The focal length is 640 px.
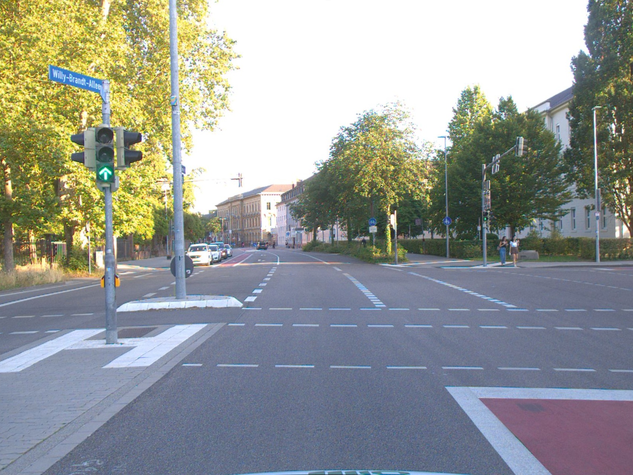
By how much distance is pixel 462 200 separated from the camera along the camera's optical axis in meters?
46.3

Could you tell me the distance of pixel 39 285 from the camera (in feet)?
88.6

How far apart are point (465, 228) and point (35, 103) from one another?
3665 centimetres

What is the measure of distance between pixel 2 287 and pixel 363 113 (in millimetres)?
33420

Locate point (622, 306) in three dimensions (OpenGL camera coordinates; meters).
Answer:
(7.42, -1.60, -15.38)

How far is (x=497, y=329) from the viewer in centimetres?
1142

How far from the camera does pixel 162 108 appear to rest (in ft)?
130

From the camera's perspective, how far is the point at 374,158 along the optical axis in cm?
4056

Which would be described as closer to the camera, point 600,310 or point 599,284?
point 600,310

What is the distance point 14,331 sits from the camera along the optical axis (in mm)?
12390

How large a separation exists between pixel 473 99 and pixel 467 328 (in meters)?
46.8

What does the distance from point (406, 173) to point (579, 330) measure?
3284 centimetres

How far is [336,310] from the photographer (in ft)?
48.5

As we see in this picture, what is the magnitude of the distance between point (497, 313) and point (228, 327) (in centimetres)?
615

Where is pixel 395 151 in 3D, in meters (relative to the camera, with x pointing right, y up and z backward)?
(5.15, 5.32, -41.64)

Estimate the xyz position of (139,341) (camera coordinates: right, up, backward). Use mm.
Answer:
(-2770, -1554, -10049)

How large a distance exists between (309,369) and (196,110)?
34.8 metres

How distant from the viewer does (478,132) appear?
46731mm

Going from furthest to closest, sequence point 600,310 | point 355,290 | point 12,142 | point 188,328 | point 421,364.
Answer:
point 12,142, point 355,290, point 600,310, point 188,328, point 421,364

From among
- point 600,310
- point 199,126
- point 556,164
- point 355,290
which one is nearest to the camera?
point 600,310

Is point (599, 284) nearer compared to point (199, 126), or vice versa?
point (599, 284)

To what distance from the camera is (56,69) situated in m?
9.03

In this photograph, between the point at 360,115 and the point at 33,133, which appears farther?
the point at 360,115
